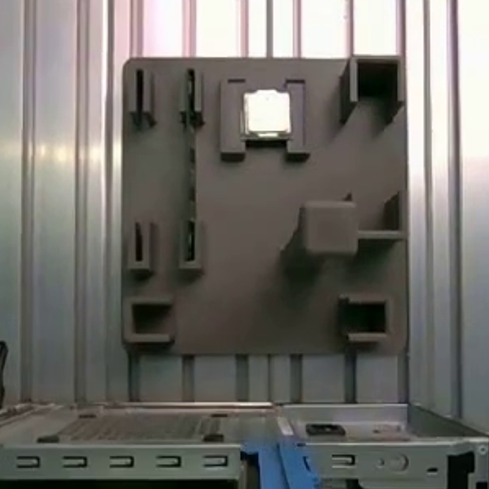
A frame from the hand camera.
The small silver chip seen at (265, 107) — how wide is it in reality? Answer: 3.4 cm
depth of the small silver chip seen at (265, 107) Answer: 45.9 cm
